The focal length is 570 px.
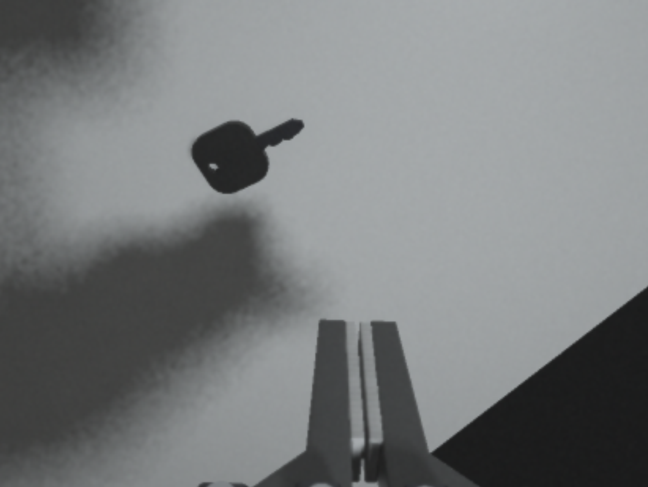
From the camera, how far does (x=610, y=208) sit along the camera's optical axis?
0.770ft

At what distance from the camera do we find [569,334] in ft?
0.888

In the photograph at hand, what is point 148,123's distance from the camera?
0.217 meters

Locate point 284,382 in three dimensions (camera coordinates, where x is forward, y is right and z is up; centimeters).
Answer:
(29.0, -2.0, -7.1)

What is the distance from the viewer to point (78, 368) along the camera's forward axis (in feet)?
0.939

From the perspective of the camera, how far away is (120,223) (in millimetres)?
241

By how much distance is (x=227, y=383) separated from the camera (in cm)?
29.1

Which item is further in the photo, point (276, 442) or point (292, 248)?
point (276, 442)

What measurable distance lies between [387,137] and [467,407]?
0.513 ft

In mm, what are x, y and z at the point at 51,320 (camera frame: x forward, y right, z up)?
(270, -130, -37)

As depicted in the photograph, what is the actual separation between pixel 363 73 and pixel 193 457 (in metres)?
0.234

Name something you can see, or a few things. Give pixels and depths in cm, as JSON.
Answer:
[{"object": "key", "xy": [238, 153], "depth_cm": 21.9}]

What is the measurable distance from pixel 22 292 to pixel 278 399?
134mm

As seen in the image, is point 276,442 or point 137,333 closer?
point 137,333

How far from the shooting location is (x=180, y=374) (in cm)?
28.8

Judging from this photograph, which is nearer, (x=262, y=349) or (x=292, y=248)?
(x=292, y=248)

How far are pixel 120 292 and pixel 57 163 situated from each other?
0.066 metres

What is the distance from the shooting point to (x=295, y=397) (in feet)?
0.969
